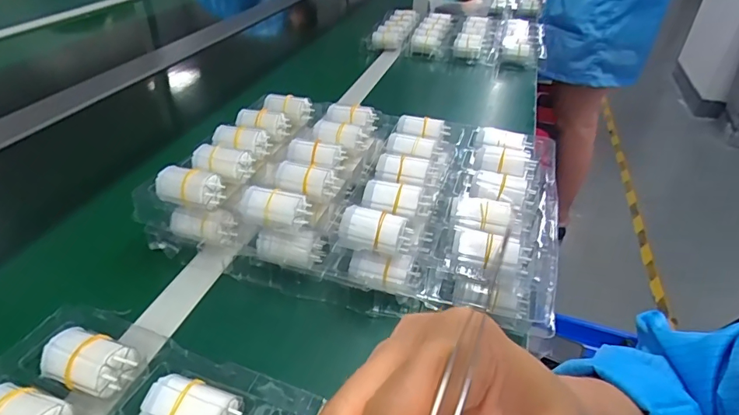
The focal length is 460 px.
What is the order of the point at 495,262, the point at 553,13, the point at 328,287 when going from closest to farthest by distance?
the point at 495,262 → the point at 328,287 → the point at 553,13

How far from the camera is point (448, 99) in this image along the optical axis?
1.072 m

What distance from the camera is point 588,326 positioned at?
0.734 m

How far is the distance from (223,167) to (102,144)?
162.9 centimetres

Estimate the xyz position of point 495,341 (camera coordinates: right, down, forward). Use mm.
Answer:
(42, 44, 151)

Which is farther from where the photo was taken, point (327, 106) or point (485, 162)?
point (327, 106)

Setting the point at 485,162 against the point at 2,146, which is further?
the point at 2,146

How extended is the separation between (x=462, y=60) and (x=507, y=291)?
741 mm

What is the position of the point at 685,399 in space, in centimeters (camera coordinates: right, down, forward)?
(16.3, 9.9, 23.7)

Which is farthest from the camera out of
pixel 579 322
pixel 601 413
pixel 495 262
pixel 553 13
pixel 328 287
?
pixel 553 13

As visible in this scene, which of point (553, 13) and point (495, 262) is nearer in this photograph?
point (495, 262)

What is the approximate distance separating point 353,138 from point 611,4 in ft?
2.699

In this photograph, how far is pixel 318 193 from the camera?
457mm

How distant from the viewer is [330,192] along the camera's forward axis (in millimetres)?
470

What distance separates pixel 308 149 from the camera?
513mm

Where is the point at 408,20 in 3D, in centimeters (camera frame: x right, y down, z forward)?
(9.8, -47.5, 116.2)

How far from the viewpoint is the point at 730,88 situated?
4.558 ft

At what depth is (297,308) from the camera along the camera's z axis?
43.5cm

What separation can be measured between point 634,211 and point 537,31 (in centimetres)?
80.8

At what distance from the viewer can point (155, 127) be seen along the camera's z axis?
177.8cm

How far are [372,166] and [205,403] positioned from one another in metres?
0.345

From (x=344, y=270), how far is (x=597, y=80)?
1.161 metres

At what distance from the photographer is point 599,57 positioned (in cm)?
119.1
